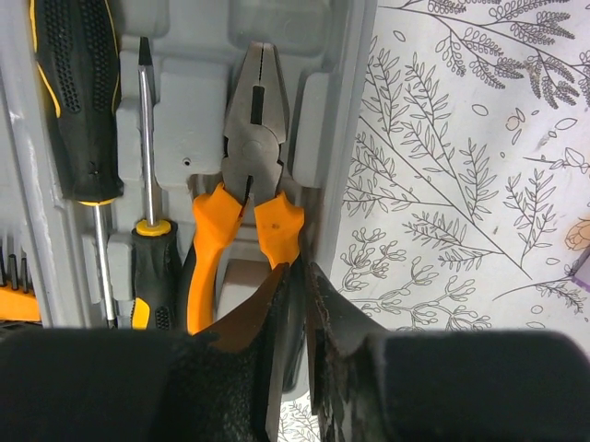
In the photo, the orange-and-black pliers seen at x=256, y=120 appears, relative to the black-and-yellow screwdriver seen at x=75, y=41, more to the right.
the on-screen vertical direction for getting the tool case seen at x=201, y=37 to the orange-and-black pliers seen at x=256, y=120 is down
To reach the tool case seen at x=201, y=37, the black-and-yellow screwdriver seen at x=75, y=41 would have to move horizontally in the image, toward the right.
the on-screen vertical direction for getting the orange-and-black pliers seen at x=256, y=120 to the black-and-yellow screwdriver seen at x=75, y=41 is up
